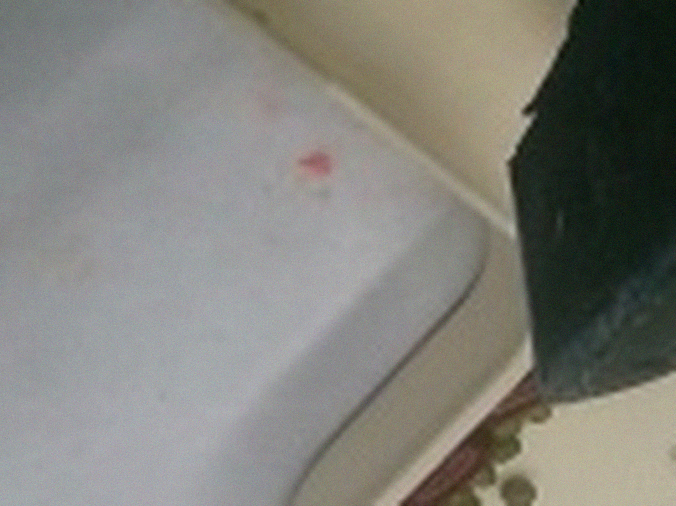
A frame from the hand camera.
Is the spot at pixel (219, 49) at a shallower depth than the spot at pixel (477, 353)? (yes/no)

Yes.

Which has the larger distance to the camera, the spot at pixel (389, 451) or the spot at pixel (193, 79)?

spot at pixel (389, 451)

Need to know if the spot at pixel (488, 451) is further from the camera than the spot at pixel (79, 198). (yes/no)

Yes.

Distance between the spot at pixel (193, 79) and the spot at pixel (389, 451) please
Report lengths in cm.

5.8

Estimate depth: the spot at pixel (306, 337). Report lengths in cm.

15.9

